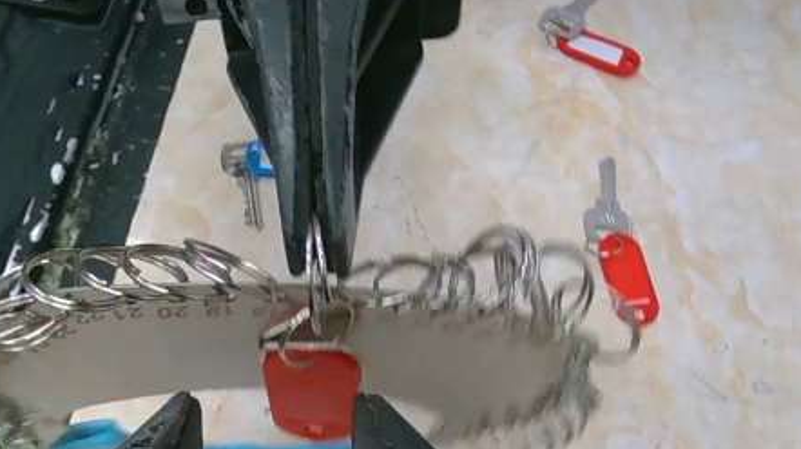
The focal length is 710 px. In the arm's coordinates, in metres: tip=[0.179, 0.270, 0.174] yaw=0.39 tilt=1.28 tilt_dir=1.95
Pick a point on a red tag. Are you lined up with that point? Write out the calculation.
Red tag: pixel (312, 390)
Where the gripper would land if it went straight down: (279, 426)
Gap right in the picture ≈ 0.007 m
Gap up in the picture ≈ 0.006 m
Picture right, in the arm's axes = (cos(yaw), sin(yaw)) = (cos(0.39), sin(0.39)) = (0.925, 0.380)
Picture up, in the arm's axes = (-sin(yaw), cos(yaw)) = (-0.380, 0.925)
Move = gap right × picture right + gap up × picture up = 0.007 × (0.925, 0.380) + 0.006 × (-0.380, 0.925) = (0.004, 0.008) m
New position = tip + move = (0.179, 0.270) + (0.004, 0.008) = (0.183, 0.278) m
Distance to move = √(0.004² + 0.008²) = 0.009 m
Lined up (within 0.02 m)? 0.009 < 0.02, so yes
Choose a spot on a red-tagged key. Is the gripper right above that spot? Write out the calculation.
Red-tagged key: pixel (618, 254)
Where the gripper would land if it went straight down: (279, 426)
Gap right in the picture ≈ 0.171 m
Gap up in the picture ≈ 0.126 m
Picture right, in the arm's axes = (cos(yaw), sin(yaw)) = (cos(0.39), sin(0.39)) = (0.925, 0.380)
Picture up, in the arm's axes = (-sin(yaw), cos(yaw)) = (-0.380, 0.925)
Move = gap right × picture right + gap up × picture up = 0.171 × (0.925, 0.380) + 0.126 × (-0.380, 0.925) = (0.110, 0.182) m
New position = tip + move = (0.179, 0.270) + (0.110, 0.182) = (0.289, 0.452) m
Distance to move = √(0.110² + 0.182²) = 0.213 m
Lined up (within 0.02 m)? 0.213 ≥ 0.02, so no
